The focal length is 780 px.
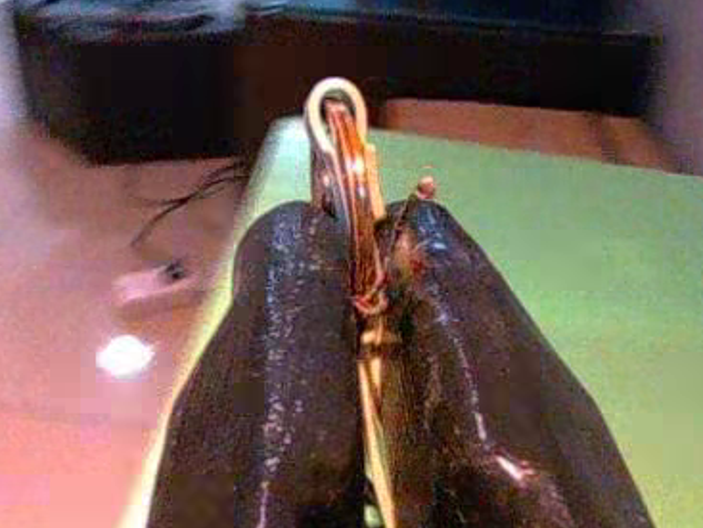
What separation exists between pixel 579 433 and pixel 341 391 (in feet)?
0.06

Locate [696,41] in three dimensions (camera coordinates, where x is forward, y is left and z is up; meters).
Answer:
(0.826, -0.363, 0.236)

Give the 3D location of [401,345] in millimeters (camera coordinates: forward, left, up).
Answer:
(76, -5, -8)

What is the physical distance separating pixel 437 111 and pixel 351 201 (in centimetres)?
82.6

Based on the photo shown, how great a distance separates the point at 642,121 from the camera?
0.92m

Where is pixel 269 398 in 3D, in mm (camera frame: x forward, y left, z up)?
(63, 7, -11)

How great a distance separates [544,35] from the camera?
88.9 cm

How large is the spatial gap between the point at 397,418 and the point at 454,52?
877 mm

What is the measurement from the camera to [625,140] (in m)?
0.87

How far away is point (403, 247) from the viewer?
3.25 inches

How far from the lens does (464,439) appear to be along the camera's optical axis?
0.06m

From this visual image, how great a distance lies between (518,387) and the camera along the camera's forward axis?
0.07 m

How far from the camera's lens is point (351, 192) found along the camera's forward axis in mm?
93

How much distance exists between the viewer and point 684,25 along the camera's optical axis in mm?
845

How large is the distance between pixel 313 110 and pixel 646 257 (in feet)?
1.56

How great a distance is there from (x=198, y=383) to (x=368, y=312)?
0.02 metres

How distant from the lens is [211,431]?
0.06 metres
